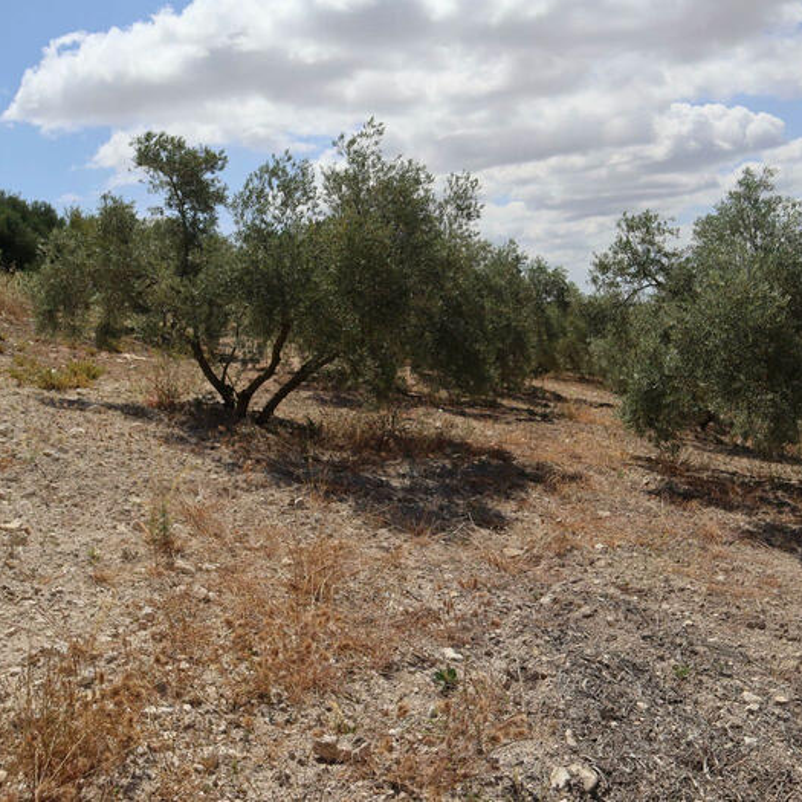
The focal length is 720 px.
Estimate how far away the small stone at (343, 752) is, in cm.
460.2
